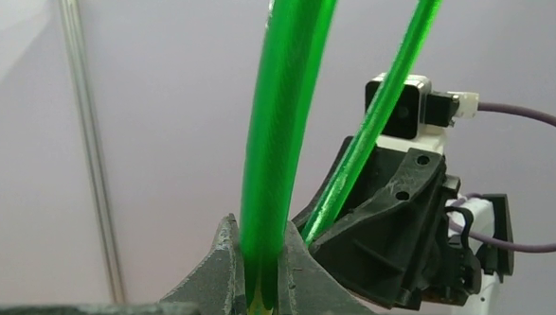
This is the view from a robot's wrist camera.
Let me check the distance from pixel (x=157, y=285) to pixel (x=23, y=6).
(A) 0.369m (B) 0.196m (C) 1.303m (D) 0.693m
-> D
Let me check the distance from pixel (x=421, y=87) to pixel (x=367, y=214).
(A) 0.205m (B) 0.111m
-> B
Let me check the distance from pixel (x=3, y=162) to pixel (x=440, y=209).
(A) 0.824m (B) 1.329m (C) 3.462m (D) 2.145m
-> A
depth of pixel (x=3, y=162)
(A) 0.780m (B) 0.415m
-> A
